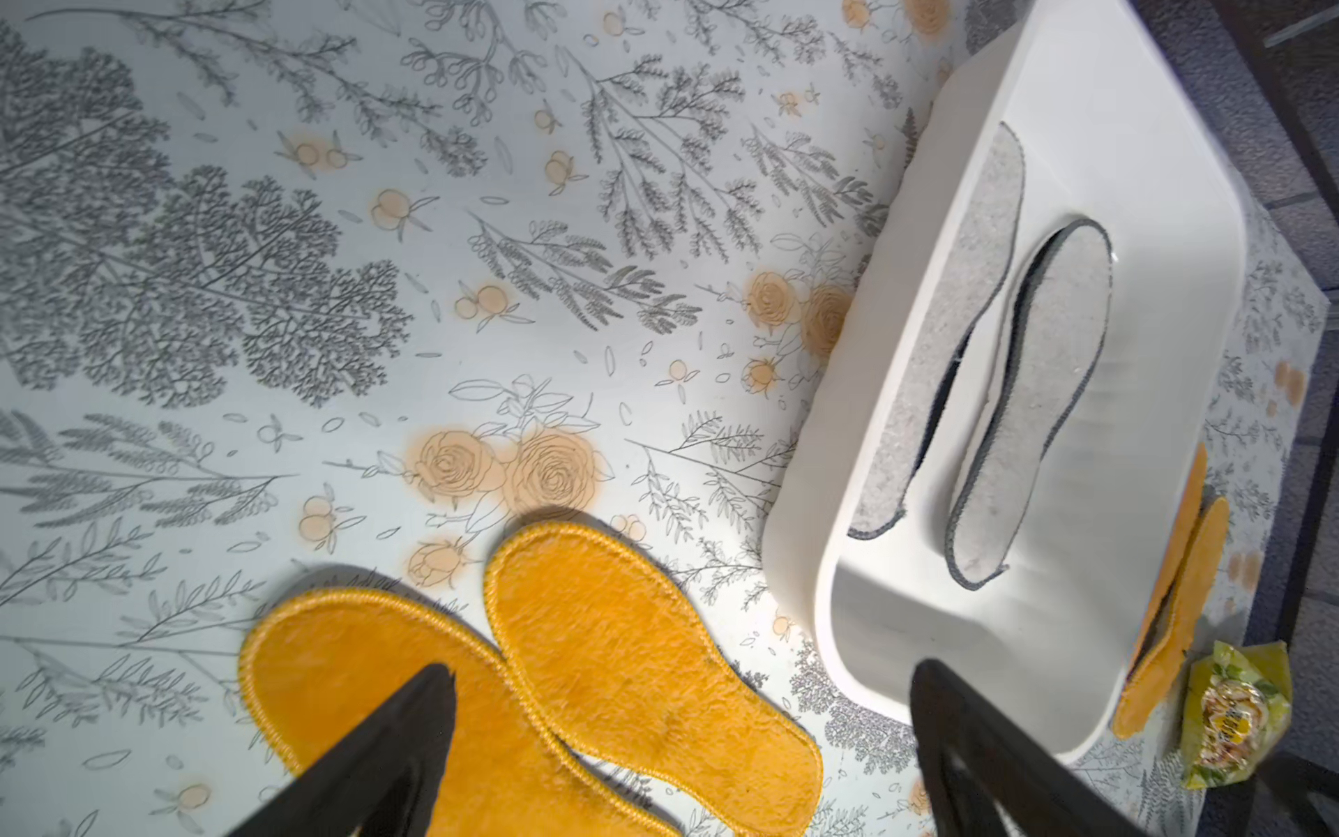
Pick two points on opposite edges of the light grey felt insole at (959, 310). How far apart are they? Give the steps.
Real size ≈ 25.0 cm
Opposite edges: (871, 538), (1022, 150)
Size in the image = √((1022 − 871)² + (538 − 150)²) = 416 px
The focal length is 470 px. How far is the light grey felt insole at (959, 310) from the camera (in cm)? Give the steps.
Distance = focal length × real size ÷ size in the image = 470 × 25.0 ÷ 416 = 28.2 cm
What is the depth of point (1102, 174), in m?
0.309
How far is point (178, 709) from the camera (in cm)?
16.9
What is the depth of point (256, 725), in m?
0.177
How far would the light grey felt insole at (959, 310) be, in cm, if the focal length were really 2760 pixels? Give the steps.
Distance = focal length × real size ÷ size in the image = 2760 × 25.0 ÷ 416 = 165.9 cm
